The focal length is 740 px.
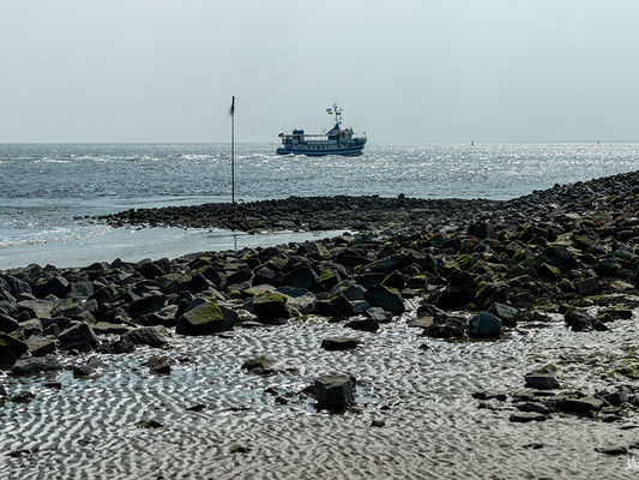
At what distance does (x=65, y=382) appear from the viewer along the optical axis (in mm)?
9394

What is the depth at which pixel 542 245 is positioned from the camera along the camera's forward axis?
17.4m

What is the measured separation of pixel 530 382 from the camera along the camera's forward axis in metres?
8.58

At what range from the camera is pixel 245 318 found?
1279cm

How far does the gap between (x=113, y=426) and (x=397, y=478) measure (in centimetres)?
320

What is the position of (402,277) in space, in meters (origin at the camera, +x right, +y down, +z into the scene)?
(1.62, 0.74, 14.48)

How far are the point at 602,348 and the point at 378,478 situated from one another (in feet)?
16.9

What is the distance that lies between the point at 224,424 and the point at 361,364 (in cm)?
266

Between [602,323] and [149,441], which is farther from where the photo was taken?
[602,323]

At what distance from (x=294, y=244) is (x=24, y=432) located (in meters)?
17.6

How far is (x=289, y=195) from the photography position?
6001 cm

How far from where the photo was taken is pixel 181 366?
10030 mm

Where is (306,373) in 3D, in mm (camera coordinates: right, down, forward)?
(-169, 1718, 9527)

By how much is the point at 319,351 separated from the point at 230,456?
12.9 feet

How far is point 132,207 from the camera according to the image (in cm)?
4923

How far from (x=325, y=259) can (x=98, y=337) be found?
8050 millimetres

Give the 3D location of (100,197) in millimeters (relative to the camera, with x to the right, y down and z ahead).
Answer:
(-17370, -3370, 58962)

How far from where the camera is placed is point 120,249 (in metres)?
27.7

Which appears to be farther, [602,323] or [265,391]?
[602,323]

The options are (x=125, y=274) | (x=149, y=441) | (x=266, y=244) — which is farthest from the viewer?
(x=266, y=244)

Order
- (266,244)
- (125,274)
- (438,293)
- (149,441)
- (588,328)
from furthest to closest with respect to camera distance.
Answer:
(266,244) > (125,274) > (438,293) > (588,328) > (149,441)

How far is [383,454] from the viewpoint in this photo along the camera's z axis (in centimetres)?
678

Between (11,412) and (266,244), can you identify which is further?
(266,244)
